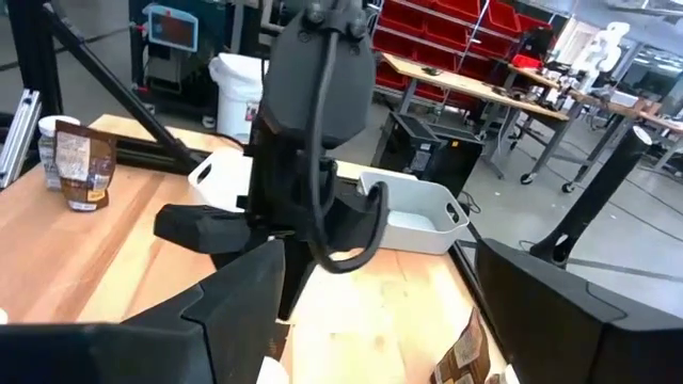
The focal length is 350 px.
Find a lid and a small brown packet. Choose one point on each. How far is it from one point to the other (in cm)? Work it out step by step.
Lid: pixel (46, 123), depth ≈ 47.0 cm
Small brown packet: pixel (83, 145), depth ≈ 46.6 cm
Difference across the image ≈ 6.3 cm
Depth difference = 47.0 − 46.6 = 0.4 cm
Straight-line distance = √(difference across the image² + depth difference²) = √(6.3² + 0.4²) = 6.3 cm
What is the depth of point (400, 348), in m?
0.453
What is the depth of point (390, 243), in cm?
61.3
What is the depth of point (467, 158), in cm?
257.6
